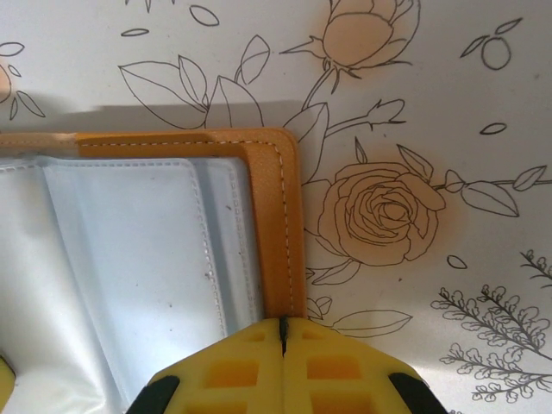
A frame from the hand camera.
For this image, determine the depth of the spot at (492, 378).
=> It's about 0.083 metres away.
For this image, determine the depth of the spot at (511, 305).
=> It's about 0.076 metres away.
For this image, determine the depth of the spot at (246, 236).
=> It's about 0.081 metres away.
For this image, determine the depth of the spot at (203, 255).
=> It's about 0.085 metres away.
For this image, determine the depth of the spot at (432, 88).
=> It's about 0.065 metres away.
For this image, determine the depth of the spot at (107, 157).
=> It's about 0.085 metres away.
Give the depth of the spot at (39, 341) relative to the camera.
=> The depth is 0.116 metres.
